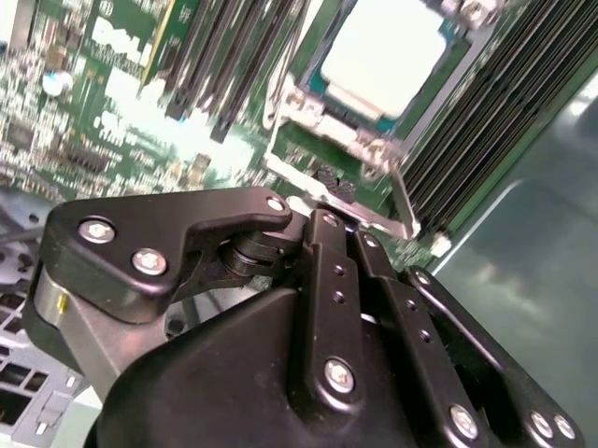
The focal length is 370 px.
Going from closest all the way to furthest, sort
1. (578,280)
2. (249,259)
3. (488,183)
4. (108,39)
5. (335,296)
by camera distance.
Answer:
1. (335,296)
2. (249,259)
3. (578,280)
4. (108,39)
5. (488,183)

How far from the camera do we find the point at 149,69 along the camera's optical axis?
13.6 centimetres

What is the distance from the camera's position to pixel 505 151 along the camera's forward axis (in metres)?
0.18

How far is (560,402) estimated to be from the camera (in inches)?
4.93

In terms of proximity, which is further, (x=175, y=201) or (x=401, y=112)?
(x=401, y=112)

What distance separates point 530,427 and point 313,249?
6.1 cm

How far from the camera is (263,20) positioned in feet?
0.51

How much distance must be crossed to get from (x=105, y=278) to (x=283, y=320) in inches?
1.41

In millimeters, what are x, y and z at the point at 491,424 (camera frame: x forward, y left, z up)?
(84, -45, -47)

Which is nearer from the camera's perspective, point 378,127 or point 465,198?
point 378,127

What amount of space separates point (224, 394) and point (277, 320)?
2.2 centimetres

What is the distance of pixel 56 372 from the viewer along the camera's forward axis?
188 millimetres

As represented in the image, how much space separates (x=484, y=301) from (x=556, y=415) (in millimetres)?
93

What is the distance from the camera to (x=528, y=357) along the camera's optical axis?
141 mm

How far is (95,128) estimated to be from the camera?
17.6cm

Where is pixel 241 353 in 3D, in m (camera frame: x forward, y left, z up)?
(0.066, 0.010, -0.024)

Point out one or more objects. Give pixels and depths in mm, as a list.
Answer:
- cpu cover (314, 111): 170 mm
- thin metal locking lever (405, 200): 188 mm
- pale silver cpu (383, 57): 157 mm

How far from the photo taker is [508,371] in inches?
3.60
